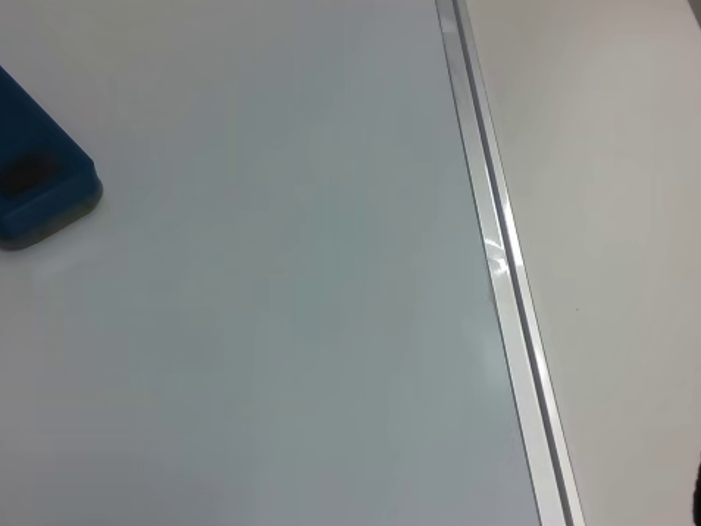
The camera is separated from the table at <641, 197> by 47.0 cm.
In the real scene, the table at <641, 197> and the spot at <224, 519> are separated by 26.8 cm, point to point.
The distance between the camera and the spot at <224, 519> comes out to 35.1 cm.
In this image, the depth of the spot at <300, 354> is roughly 39.8 cm.
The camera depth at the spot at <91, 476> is 35.6 cm.
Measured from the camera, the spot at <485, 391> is 39.5 cm away.
